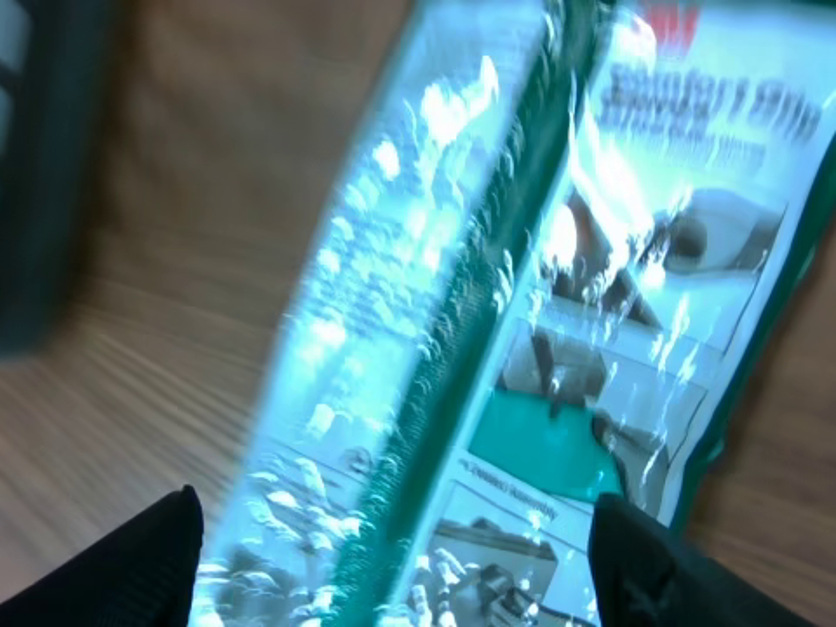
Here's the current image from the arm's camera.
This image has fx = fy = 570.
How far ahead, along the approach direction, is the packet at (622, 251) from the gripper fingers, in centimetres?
6.6

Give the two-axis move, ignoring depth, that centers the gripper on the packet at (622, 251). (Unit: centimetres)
right: 5.8, then up: 2.5

